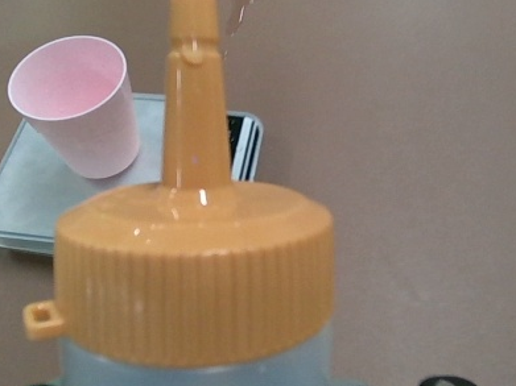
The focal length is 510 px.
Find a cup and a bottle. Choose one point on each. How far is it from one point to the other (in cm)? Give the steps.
Cup: at (69, 87), depth ≈ 37.3 cm
Bottle: at (189, 314), depth ≈ 7.2 cm
Offset across the image ≈ 14.8 cm
Depth offset = 37.3 - 7.2 = 30.1 cm
Total distance = √(offset across the image² + depth offset²) = √(14.8² + 30.1²) = 33.5 cm
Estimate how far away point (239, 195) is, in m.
0.09
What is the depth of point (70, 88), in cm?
37.4
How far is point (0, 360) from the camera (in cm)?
35.0
